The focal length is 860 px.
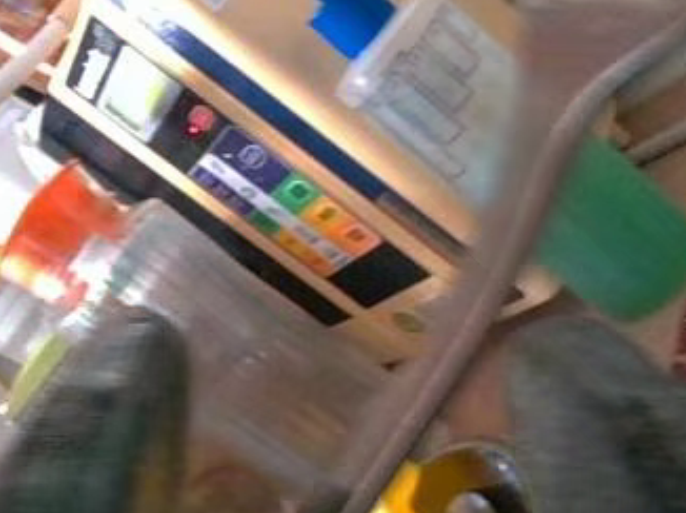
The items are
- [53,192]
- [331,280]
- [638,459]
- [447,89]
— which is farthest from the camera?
[331,280]

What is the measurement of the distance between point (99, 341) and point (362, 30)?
289mm

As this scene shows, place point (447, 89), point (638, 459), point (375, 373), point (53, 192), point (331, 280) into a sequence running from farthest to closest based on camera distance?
point (331, 280), point (375, 373), point (53, 192), point (447, 89), point (638, 459)

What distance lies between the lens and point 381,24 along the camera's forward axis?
353 mm

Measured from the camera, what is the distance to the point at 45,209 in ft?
1.293

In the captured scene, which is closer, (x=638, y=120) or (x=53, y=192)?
(x=53, y=192)

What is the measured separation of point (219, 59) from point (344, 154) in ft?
0.235

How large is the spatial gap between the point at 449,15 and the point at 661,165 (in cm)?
17.6

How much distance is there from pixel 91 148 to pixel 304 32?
17.9 cm

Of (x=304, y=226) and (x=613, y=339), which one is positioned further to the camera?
(x=304, y=226)

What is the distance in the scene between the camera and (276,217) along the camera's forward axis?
1.521 feet

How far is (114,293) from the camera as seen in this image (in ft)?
1.316

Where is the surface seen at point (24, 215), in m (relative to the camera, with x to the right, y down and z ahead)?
(-0.152, -0.020, 0.393)

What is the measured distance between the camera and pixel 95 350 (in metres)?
0.084

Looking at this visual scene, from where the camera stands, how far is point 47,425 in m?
0.070

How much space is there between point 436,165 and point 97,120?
8.19 inches

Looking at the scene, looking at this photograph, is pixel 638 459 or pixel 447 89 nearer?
pixel 638 459

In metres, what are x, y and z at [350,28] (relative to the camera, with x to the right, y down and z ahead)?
(0.002, -0.094, 0.354)

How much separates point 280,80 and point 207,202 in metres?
0.123

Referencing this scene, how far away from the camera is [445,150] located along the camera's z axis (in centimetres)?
35.7

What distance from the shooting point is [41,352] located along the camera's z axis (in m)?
0.559

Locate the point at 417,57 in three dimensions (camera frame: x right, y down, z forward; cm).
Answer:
(2.9, -7.9, 34.1)

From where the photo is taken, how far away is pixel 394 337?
0.505 metres
